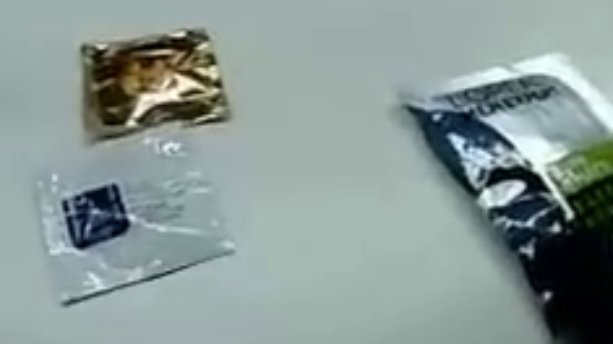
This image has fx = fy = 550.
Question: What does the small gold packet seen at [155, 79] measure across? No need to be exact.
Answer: 6 cm

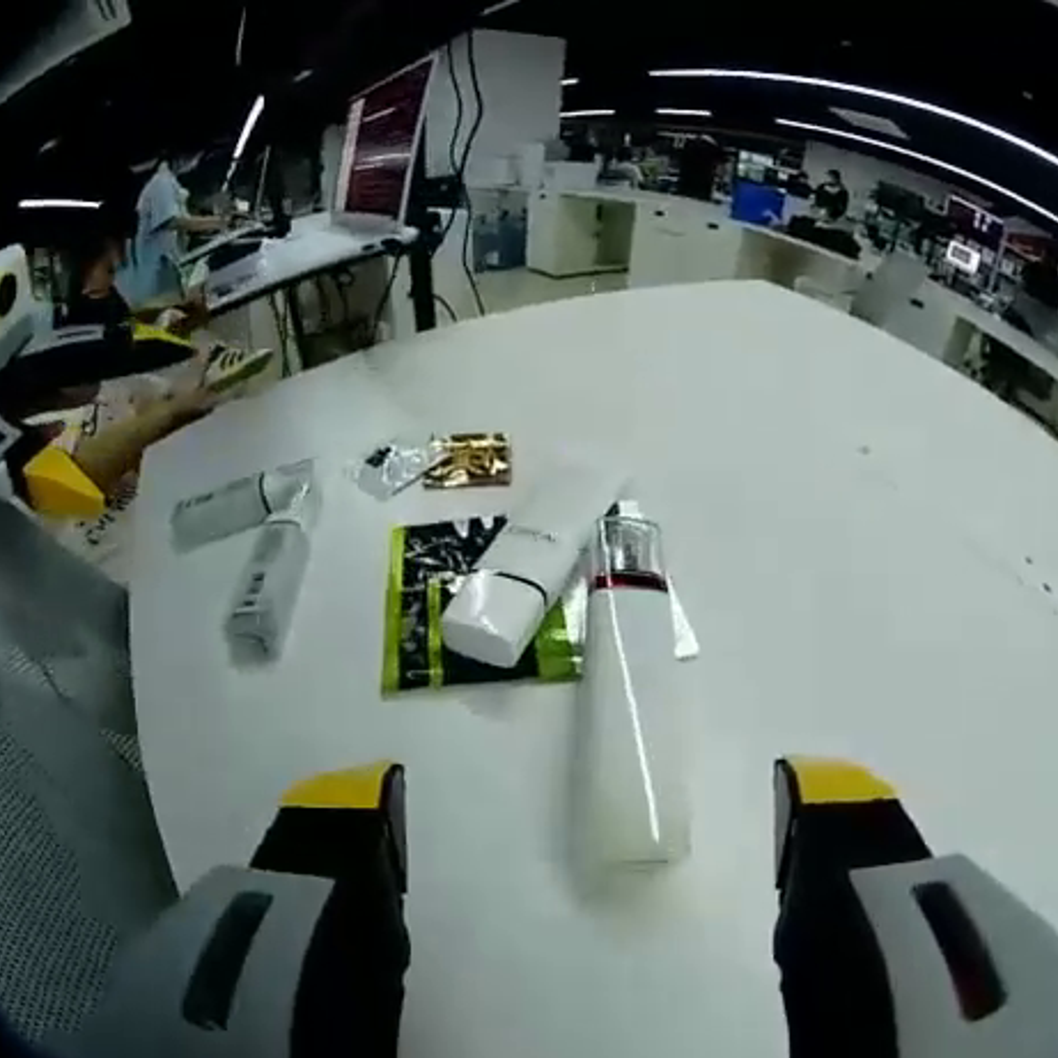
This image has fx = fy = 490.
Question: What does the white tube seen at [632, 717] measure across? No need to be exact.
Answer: 4 cm

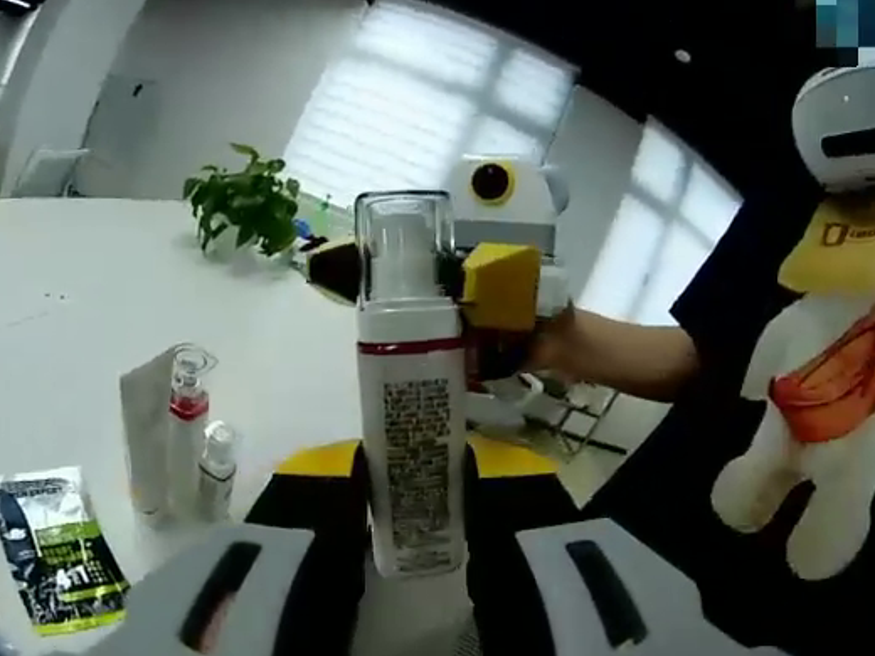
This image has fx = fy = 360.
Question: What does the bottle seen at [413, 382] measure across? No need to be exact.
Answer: 3 cm

